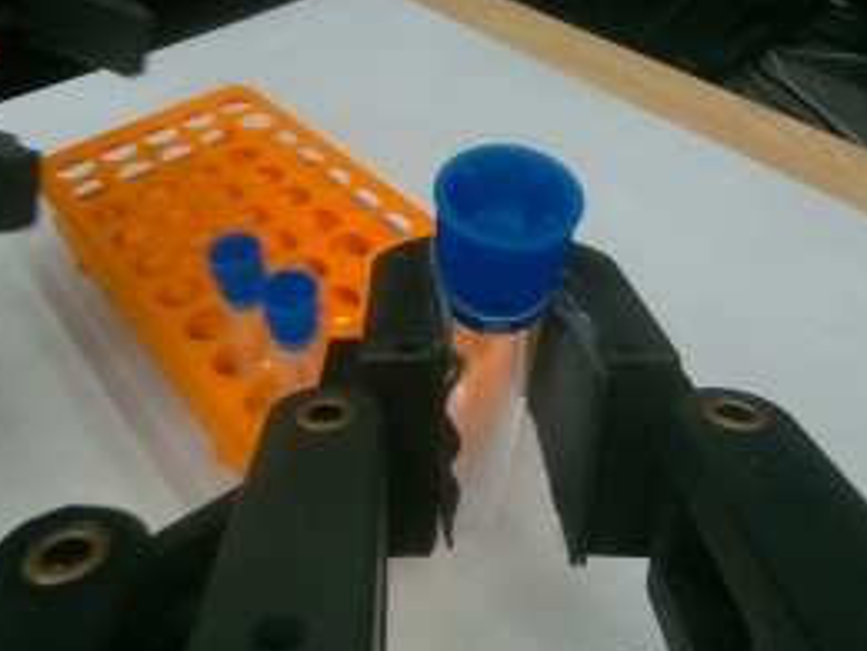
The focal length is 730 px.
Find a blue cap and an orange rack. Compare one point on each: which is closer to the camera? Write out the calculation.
Blue cap: pixel (508, 188), depth ≈ 7.6 cm
Orange rack: pixel (211, 168), depth ≈ 35.4 cm
Compare the depths: 7.6 < 35.4
Closer to the camera: blue cap
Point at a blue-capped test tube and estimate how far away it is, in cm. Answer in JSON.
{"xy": [238, 252], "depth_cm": 20.7}
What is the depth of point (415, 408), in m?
0.076
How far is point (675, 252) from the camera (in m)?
0.373
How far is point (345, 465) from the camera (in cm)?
6.2
